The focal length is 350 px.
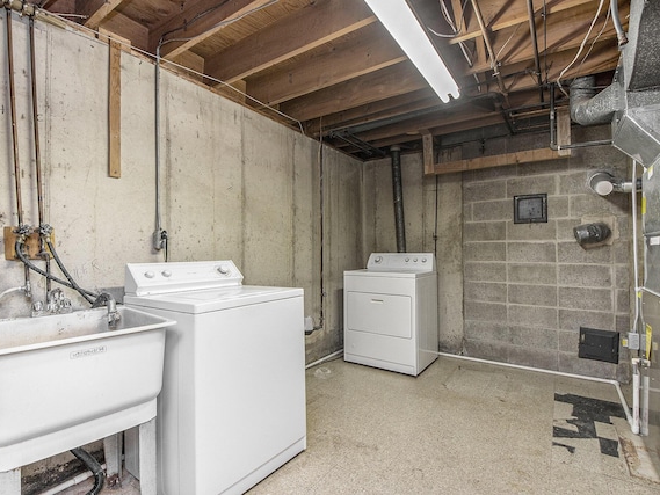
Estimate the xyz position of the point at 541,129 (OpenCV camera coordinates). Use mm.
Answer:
(2034, -1142, 3414)

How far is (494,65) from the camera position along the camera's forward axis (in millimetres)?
2200

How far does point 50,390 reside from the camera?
1192mm

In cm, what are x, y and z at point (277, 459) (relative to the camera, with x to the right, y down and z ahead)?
(-28, 114, 189)

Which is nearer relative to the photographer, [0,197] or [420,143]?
[0,197]

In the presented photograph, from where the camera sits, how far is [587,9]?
199 cm

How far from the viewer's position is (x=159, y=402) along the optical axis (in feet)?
5.41

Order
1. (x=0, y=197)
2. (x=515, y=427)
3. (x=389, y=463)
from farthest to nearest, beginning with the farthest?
1. (x=515, y=427)
2. (x=389, y=463)
3. (x=0, y=197)

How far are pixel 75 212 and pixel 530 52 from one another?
2784 millimetres

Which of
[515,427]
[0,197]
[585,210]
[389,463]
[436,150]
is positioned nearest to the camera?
[0,197]

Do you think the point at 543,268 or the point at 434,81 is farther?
the point at 543,268

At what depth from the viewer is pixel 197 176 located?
245cm

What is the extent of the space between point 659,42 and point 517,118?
1806 millimetres

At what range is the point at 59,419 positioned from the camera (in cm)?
122

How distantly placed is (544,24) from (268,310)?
2.11 metres

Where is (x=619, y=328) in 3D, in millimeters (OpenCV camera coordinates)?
(2528, 708, 3096)

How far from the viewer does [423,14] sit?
1920mm

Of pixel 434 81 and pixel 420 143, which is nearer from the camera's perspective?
pixel 434 81

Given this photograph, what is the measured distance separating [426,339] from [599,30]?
265 centimetres

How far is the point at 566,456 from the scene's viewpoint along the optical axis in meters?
2.01

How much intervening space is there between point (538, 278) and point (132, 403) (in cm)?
351

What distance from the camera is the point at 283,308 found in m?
1.94

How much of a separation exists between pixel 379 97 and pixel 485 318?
248cm
